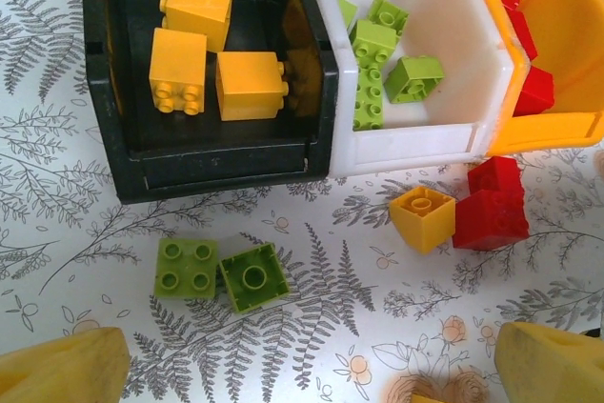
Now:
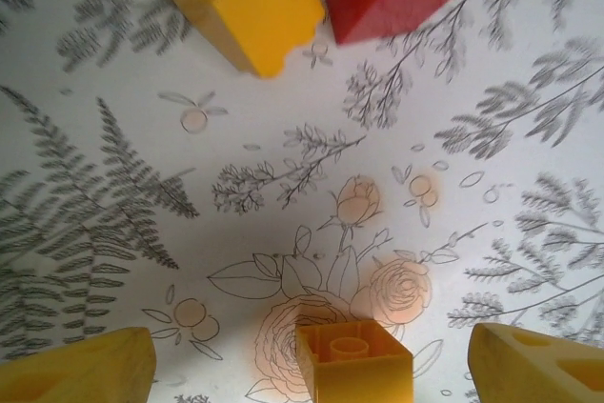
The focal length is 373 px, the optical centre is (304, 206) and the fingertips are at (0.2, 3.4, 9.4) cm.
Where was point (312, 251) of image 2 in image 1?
[426, 350]
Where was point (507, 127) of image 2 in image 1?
[535, 313]
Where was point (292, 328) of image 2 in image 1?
[409, 394]
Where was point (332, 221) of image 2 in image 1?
[439, 336]
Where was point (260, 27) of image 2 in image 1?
[432, 232]
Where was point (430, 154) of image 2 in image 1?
[493, 316]
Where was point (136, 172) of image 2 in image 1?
[351, 279]
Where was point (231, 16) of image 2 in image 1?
[424, 225]
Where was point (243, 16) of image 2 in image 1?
[428, 226]
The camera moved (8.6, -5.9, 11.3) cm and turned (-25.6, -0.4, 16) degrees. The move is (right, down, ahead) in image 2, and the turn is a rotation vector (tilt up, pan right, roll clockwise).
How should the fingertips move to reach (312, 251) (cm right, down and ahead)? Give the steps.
Same point in image 1: (426, 350)
Lens distortion: small
Corrected for the turn = (426, 350) rotated by (25.6, 0.4, -16) degrees = (434, 142)
Disparity in x = 434 − 312 = 122 px
Pixels from centre = 434 − 304 = 130 px
Depth = (focal length × move right − pixels from centre × move ahead) / disparity = (373 × 8.6 − 130 × 11.3) / 122 = (3207.8 − 1469) / 122 = 1738.8 / 122 = 14.3 cm
Right of the camera = (x − centre x) × depth / focal length = (312 − 304) × 14.3 / 373 = 0.3 cm
Down from the camera = (y − centre y) × depth / focal length = (251 − 206) × 14.3 / 373 = 1.7 cm
Offset = (right, down, depth) − fingertips = (0.3, 1.7, 14.3) − (0.2, 3.4, 9.4) = (0.1, -1.7, 4.9) cm
Between the fingers? no
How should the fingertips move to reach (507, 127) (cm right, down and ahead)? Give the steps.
Same point in image 1: (535, 313)
Lens distortion: small
Corrected for the turn = (535, 313) rotated by (25.6, 0.4, -16) degrees = (539, 76)
Disparity in y = 76 − 127 = -51 px
Pixels from centre = 76 − 206 = -130 px
Depth = (focal length × move down − pixels from centre × move ahead) / disparity = (373 × (-5.9) − (-130) × 11.3) / (-51) = (-2200.7 − (-1469)) / (-51) = -731.7 / (-51) = 14.3 cm
Right of the camera = (x − centre x) × depth / focal length = (507 − 304) × 14.3 / 373 = 7.8 cm
Down from the camera = (y − centre y) × depth / focal length = (127 − 206) × 14.3 / 373 = -3.0 cm
Offset = (right, down, depth) − fingertips = (7.8, -3.0, 14.3) − (0.2, 3.4, 9.4) = (7.6, -6.4, 4.9) cm
Between the fingers? no
